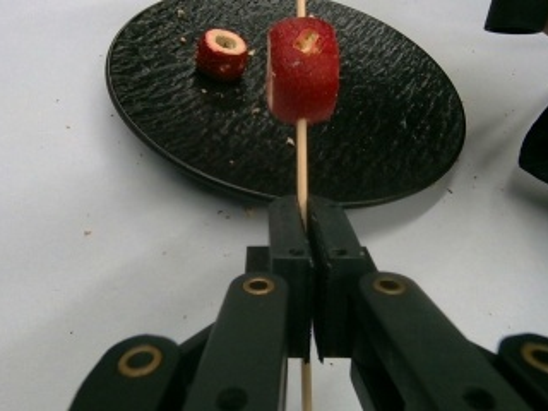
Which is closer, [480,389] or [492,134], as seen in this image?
[480,389]

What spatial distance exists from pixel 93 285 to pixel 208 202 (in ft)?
0.201

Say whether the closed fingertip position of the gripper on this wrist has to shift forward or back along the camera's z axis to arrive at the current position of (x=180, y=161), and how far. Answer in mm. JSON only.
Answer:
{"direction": "forward", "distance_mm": 45}

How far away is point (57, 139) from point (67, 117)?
1.7 cm

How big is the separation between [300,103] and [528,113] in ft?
0.848

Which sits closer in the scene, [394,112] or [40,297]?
[40,297]

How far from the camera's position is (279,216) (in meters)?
0.096

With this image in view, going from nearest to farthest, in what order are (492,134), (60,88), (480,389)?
(480,389) → (60,88) → (492,134)

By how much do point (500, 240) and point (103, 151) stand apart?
209 mm

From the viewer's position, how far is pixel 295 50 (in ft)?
0.307

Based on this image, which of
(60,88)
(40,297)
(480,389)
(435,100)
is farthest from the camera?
(435,100)

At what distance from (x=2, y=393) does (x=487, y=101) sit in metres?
0.325

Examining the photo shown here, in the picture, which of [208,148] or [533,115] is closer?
[208,148]

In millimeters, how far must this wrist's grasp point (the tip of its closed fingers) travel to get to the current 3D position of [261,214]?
66

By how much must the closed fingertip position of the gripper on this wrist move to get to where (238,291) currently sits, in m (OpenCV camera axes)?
(-0.013, 0.009, -0.044)

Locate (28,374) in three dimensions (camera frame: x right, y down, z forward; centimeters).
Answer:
(-8.2, 5.6, 12.1)

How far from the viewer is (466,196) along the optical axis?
8.32 inches

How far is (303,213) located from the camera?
103 mm

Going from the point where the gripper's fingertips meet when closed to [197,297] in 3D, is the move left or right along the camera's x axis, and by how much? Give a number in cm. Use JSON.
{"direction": "left", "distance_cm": 3.7}

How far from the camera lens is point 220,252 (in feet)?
0.531

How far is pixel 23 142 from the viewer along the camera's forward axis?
0.180 m

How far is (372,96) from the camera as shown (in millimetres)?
239

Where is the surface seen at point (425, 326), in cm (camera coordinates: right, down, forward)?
(2.4, 1.9, 6.0)

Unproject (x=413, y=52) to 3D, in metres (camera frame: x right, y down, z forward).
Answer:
(0.097, -0.107, 0.261)

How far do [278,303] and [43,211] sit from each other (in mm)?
138

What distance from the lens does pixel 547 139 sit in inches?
8.71

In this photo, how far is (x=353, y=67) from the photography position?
25.6 centimetres
